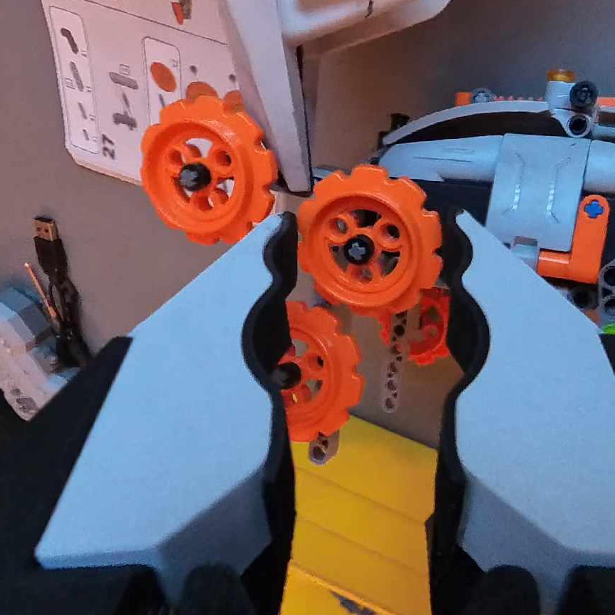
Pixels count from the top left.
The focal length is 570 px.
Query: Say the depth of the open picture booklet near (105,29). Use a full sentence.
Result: In camera coordinates, the open picture booklet near (105,29) has a depth of 26.3 cm.
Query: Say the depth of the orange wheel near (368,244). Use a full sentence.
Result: In camera coordinates, the orange wheel near (368,244) has a depth of 14.6 cm.
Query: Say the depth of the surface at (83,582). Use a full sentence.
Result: In camera coordinates, the surface at (83,582) has a depth of 6.6 cm.
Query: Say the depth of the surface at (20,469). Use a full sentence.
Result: In camera coordinates, the surface at (20,469) has a depth of 7.9 cm.
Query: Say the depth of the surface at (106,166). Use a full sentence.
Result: In camera coordinates, the surface at (106,166) has a depth of 31.5 cm.
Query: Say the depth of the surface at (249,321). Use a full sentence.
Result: In camera coordinates, the surface at (249,321) has a depth of 9.9 cm.
